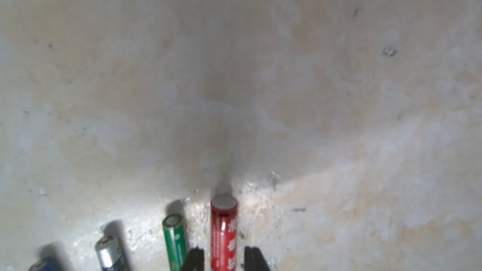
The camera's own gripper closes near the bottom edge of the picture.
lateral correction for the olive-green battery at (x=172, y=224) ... Left.
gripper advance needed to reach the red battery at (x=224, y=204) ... 2 centimetres.
